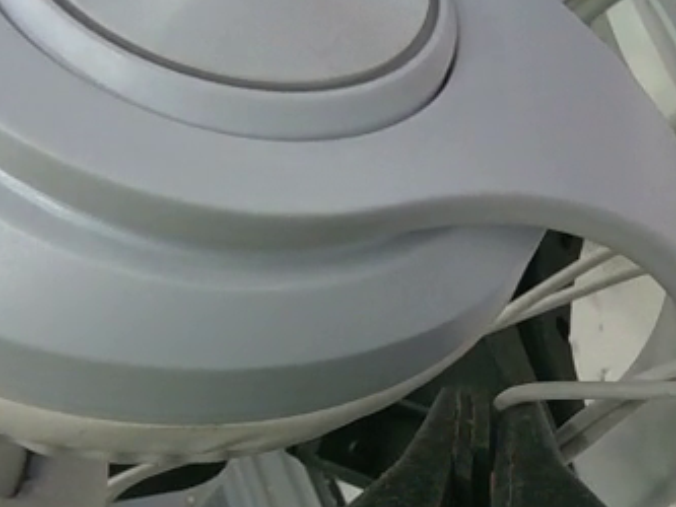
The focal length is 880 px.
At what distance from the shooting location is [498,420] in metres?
0.121

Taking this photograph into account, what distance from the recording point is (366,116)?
3.87 inches

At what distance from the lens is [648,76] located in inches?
20.35

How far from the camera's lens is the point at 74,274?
93 mm

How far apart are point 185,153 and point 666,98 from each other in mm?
478

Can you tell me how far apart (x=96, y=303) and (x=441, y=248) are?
37 mm

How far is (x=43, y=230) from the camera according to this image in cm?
9.1

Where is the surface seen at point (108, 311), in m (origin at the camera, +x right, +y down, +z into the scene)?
(-0.022, 0.006, 0.093)

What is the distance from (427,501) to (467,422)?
1.21 inches

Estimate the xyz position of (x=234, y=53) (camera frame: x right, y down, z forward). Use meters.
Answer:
(-0.010, -0.020, 0.095)

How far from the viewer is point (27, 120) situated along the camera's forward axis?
0.284 feet

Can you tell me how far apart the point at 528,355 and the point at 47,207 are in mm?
163

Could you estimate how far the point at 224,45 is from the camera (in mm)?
96

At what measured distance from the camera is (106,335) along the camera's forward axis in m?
0.094

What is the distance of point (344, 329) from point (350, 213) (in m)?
0.014

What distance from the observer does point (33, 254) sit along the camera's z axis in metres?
0.092

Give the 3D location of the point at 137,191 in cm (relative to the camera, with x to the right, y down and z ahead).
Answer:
(-1.8, -0.6, 8.6)

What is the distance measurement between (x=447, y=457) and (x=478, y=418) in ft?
0.055
